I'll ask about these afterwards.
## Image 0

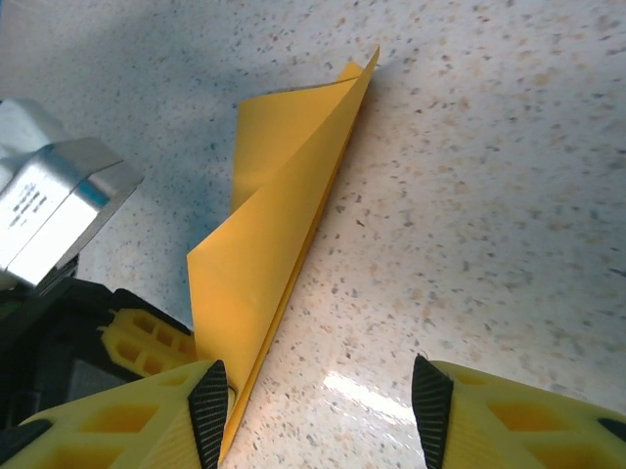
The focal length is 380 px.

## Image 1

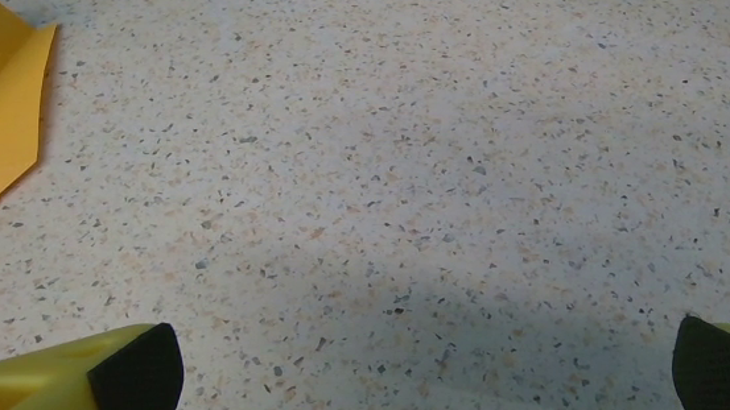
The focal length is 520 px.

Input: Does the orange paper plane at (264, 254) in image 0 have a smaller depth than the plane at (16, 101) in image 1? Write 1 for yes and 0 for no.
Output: 1
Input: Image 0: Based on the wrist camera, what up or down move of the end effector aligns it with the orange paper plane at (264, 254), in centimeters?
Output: 0.4 cm up.
